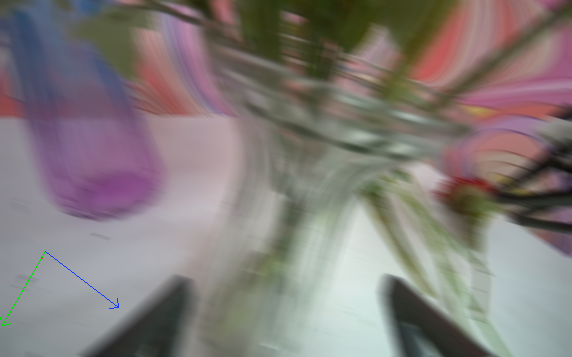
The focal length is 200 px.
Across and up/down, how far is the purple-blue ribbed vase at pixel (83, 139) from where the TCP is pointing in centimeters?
left by 18.4 centimetres, then up by 3.4 centimetres

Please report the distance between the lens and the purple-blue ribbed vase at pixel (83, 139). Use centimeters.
18.2 centimetres

